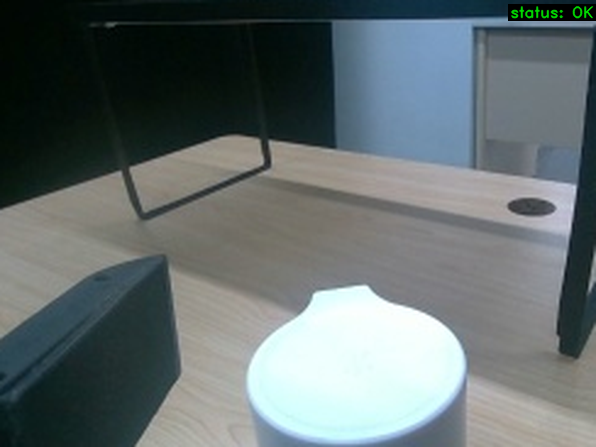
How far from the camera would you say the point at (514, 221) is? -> ~0.617 meters.
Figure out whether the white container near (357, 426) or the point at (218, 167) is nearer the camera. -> The white container near (357, 426).
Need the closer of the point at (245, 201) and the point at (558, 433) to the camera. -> The point at (558, 433).
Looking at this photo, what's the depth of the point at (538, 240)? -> ~0.561 meters.
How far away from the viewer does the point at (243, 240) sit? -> ~0.650 meters.
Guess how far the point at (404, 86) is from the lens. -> ~1.958 meters.
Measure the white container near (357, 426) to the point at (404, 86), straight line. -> ~1.945 meters.
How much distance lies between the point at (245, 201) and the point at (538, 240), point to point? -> ~0.404 meters.
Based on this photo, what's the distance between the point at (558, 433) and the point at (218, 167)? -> ~0.726 meters.
